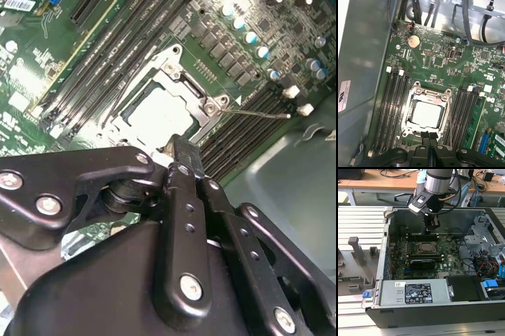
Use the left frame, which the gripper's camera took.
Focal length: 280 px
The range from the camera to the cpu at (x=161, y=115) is 23.0 cm.
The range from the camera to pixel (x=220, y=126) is 24.5 cm.
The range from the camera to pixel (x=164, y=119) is 23.1 cm.
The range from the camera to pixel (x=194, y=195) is 11.2 cm.
